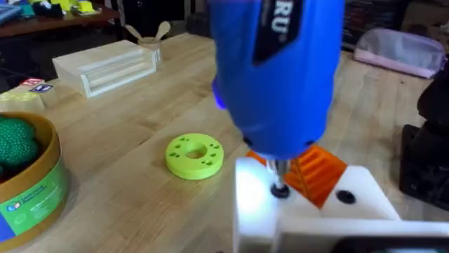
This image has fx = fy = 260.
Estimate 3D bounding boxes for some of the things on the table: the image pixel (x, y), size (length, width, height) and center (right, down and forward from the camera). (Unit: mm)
1. lime green disc: [189, 156], [88, 80, 23], [-46, 48, 398] mm

